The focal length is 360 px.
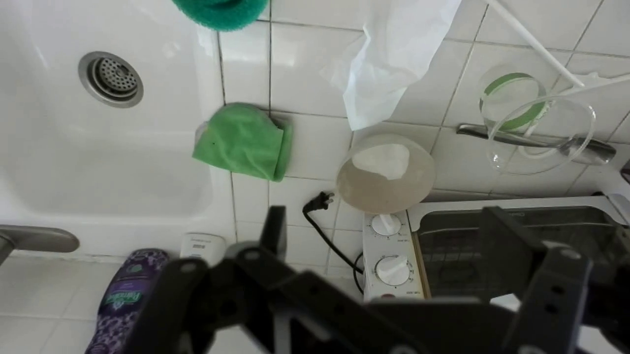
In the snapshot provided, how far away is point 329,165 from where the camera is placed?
520mm

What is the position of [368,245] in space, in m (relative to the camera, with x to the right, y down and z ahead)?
(0.069, 0.091, 0.481)

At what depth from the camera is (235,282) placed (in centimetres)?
11.2

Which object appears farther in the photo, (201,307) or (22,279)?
(22,279)

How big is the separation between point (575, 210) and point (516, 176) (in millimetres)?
101

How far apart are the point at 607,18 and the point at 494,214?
37.0cm

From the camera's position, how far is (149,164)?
27.61 inches

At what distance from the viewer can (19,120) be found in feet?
2.01

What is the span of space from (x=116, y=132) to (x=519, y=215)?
2.435 feet

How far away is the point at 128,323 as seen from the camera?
1.845 ft

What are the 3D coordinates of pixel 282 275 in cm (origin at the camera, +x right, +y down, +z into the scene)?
(-1.0, 2.8, 10.2)

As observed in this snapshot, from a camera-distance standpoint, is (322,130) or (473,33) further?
(322,130)

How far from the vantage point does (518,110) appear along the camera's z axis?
414mm

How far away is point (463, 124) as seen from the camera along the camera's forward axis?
1.526 feet

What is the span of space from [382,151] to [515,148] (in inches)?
7.18

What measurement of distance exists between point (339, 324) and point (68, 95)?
79.2cm

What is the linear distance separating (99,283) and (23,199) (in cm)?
19.1

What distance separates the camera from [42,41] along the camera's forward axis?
0.61m

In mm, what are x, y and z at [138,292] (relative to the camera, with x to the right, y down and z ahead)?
(-296, 192, 601)

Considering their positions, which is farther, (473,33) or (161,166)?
(161,166)

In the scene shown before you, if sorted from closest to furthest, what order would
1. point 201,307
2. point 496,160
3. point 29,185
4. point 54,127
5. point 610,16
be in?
1. point 201,307
2. point 610,16
3. point 496,160
4. point 29,185
5. point 54,127

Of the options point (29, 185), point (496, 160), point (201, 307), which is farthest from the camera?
point (29, 185)

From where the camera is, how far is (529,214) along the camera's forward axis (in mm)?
526
